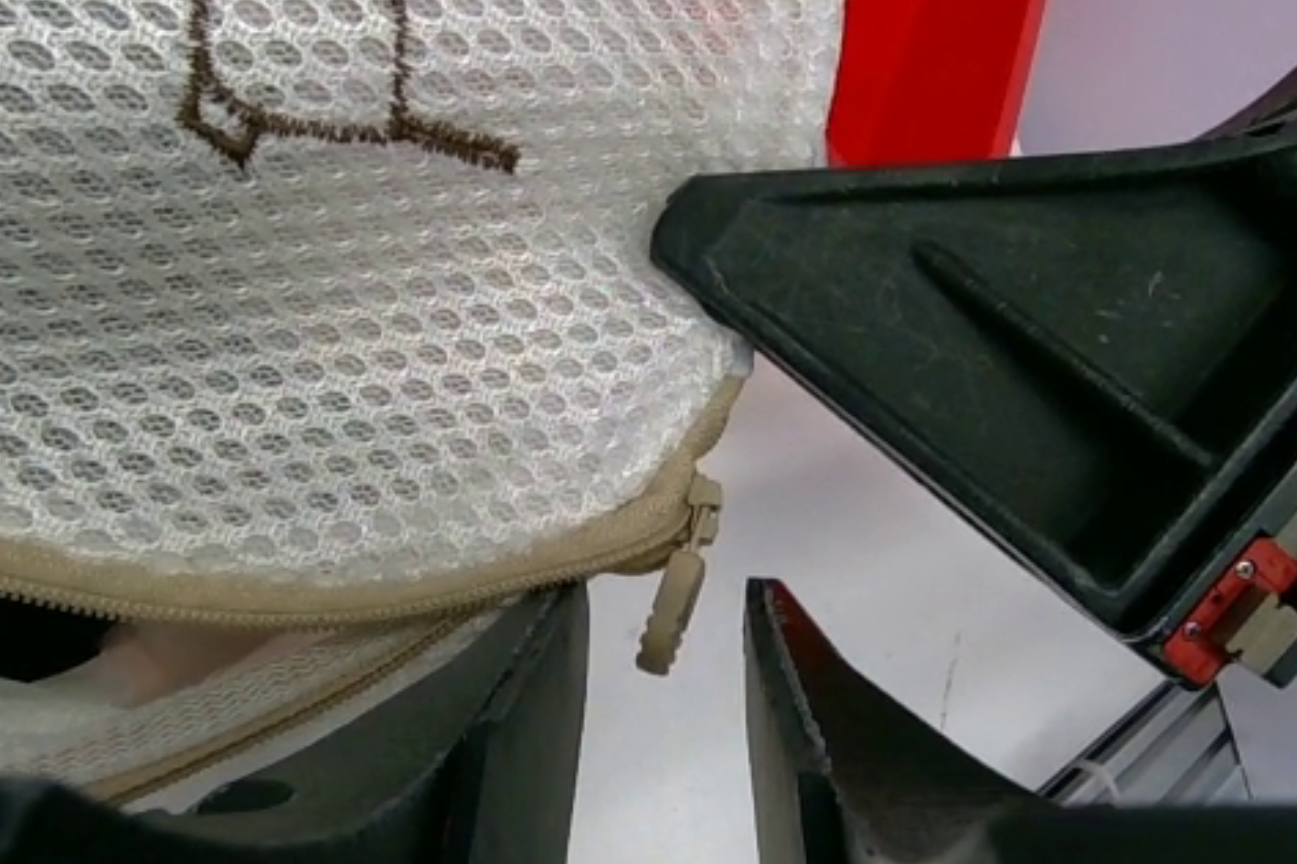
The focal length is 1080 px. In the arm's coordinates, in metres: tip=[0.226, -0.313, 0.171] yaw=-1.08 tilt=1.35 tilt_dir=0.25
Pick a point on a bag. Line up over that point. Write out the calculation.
Bag: at (267, 130)
Going straight down, the gripper lands at: (663, 595)
Error right in the image ~ -0.067 m
Error up in the image ~ 0.037 m
Image right, in the arm's axes = (cos(yaw), sin(yaw)) = (cos(-1.08), sin(-1.08)) = (0.471, -0.882)
Image up, in the arm's axes = (-sin(yaw), cos(yaw)) = (0.882, 0.471)
Move = error right * image right + error up * image up = -0.067 * (0.471, -0.882) + 0.037 * (0.882, 0.471) = (0.001, 0.077) m
Goal = tip + move = (0.226, -0.313) + (0.001, 0.077) = (0.227, -0.236) m
Length of the move = sqrt(0.001**2 + 0.077**2) = 0.077 m
Lined up before moving (within 0.02 m)? 0.077 >= 0.02, so no
